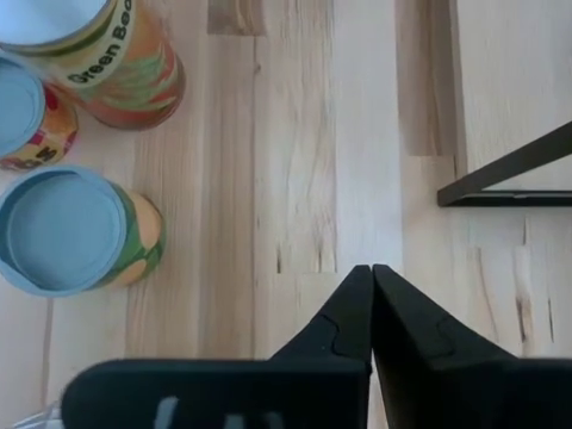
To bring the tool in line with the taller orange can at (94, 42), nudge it left.
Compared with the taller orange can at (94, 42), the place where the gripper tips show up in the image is lower.
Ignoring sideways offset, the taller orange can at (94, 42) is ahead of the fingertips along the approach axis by 0.089 m.
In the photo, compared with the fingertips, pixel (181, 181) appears higher.
